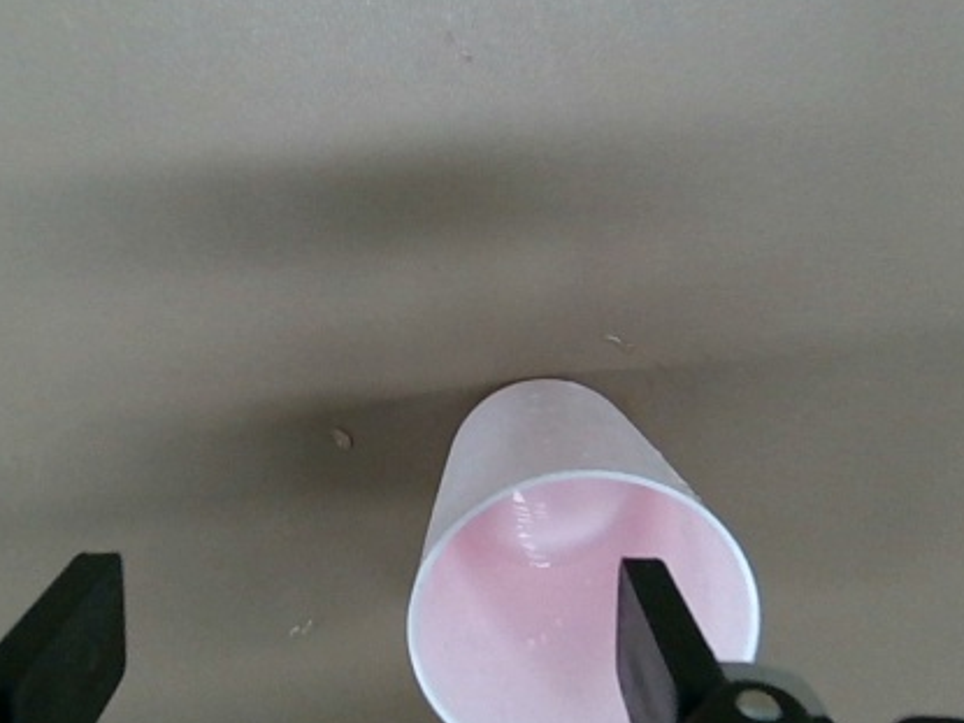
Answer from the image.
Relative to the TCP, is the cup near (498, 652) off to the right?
yes
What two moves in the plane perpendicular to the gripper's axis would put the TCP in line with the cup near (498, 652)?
right by 1.1 in, then down by 1.9 in
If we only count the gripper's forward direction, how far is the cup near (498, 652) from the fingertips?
2.4 in
